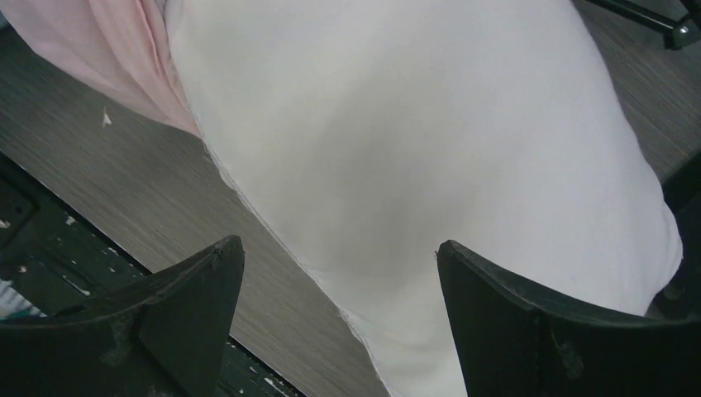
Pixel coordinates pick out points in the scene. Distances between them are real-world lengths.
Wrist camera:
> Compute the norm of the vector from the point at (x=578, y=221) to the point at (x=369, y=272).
13.1cm
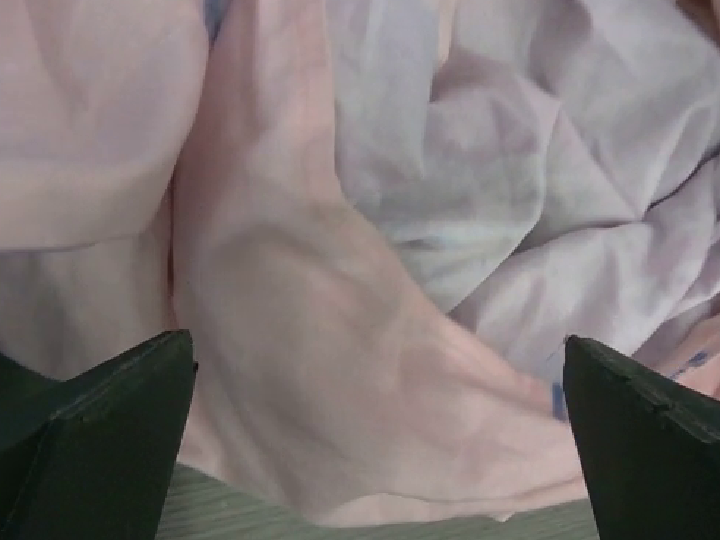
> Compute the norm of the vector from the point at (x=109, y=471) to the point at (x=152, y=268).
10.8cm
